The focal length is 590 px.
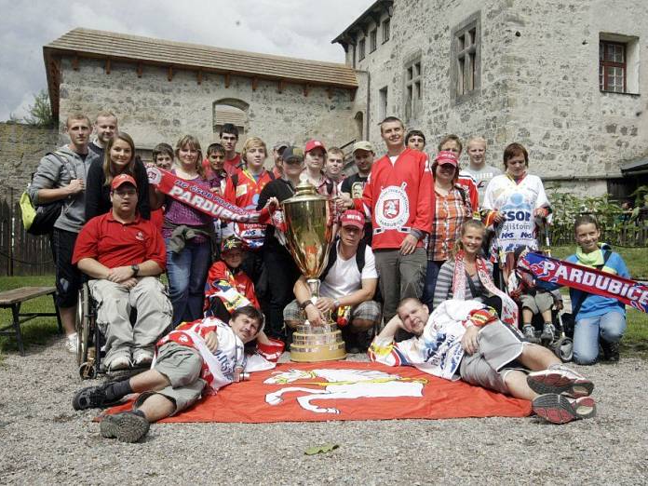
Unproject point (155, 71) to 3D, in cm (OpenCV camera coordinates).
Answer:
(-570, -580, 2021)

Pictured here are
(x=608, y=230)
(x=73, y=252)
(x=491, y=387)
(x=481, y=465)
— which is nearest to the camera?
(x=481, y=465)

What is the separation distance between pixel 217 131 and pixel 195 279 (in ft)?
61.4

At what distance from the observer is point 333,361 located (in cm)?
514

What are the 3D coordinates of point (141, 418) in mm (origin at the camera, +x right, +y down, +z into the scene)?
(-945, 908, 3096)

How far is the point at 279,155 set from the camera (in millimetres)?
6167

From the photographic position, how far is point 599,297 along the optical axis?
16.9 ft

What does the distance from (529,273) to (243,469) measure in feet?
11.4

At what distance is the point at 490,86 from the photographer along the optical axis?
46.5 ft

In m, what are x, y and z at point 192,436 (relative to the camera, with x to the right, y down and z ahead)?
(-0.70, 1.03, 3.20)

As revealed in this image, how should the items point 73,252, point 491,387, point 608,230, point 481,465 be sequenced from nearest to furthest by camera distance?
point 481,465, point 491,387, point 73,252, point 608,230

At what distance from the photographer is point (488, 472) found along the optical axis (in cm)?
262

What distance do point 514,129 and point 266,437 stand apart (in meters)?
12.0

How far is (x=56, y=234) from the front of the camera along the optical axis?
5.26 meters

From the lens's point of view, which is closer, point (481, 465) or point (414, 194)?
point (481, 465)

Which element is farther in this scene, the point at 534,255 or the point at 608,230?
the point at 608,230

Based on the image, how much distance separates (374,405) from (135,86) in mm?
18647

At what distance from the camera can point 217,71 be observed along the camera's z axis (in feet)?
68.1

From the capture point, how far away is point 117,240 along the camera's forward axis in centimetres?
460

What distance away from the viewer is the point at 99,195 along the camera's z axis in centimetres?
477

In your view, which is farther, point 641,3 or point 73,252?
point 641,3

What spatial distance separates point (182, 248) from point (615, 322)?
148 inches

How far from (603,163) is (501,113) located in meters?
2.99
